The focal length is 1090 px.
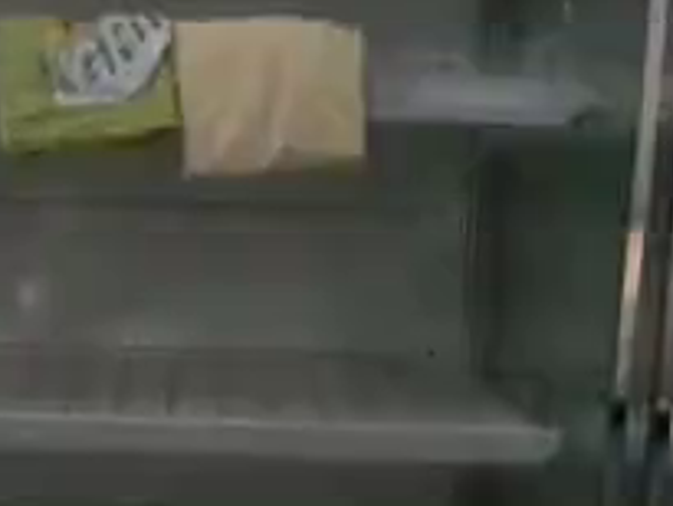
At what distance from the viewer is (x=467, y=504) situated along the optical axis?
154.4cm

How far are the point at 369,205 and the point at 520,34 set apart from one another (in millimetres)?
289

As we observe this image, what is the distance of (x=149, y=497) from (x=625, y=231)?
2.460ft

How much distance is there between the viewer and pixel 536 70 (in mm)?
1428

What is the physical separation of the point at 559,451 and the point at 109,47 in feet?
2.140

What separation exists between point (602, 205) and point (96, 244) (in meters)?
0.684

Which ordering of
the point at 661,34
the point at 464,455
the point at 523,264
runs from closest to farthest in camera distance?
the point at 661,34, the point at 464,455, the point at 523,264

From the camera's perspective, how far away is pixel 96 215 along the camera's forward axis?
4.931 feet

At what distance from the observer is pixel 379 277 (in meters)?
1.559

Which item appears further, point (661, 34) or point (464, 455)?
point (464, 455)

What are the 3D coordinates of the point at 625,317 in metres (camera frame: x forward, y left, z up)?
(1.104, -0.272, -0.065)

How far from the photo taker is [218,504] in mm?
1507

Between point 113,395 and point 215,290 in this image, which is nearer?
point 113,395

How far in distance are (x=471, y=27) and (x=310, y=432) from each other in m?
0.682

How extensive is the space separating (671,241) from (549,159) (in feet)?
0.959

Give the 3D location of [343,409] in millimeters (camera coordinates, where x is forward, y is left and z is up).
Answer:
(1261, -5, -180)

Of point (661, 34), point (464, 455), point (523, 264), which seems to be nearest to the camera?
point (661, 34)

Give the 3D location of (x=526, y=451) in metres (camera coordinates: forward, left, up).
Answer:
(1.220, -0.204, -0.219)

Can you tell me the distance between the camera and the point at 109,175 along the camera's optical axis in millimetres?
1500

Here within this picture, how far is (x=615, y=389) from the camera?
3.651 feet

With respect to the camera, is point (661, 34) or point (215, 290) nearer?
point (661, 34)

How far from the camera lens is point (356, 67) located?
117.2 centimetres

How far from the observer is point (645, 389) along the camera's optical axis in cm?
111.1
